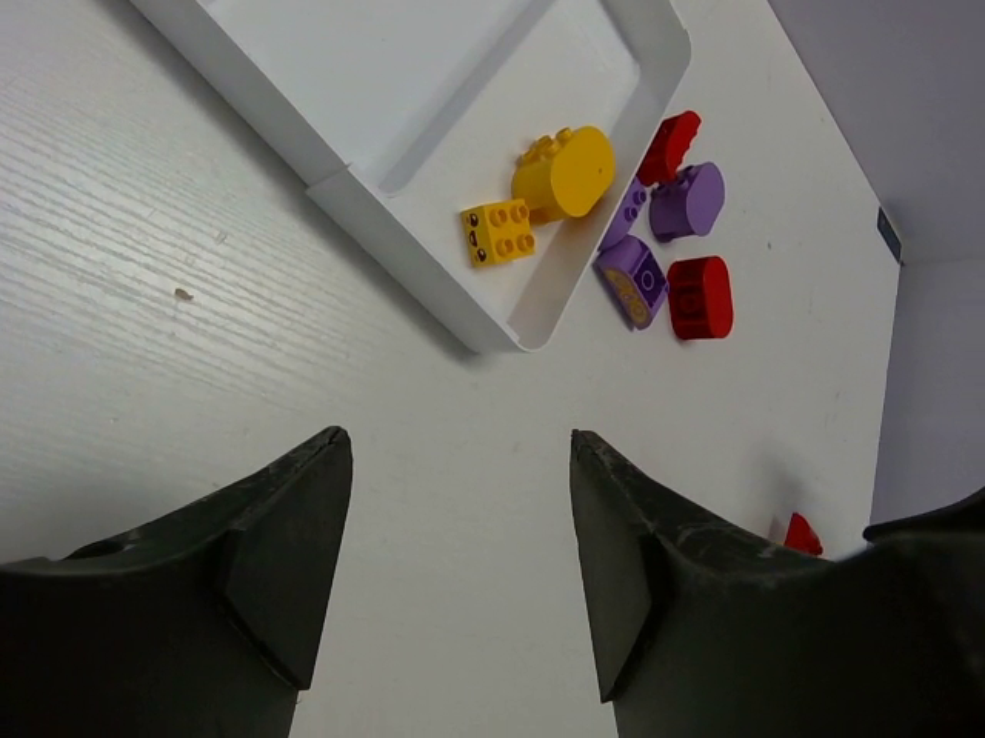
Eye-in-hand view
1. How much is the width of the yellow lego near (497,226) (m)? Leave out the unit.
0.036
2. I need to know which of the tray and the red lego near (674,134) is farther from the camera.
red lego
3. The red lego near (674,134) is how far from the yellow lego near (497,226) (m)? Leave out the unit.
0.181
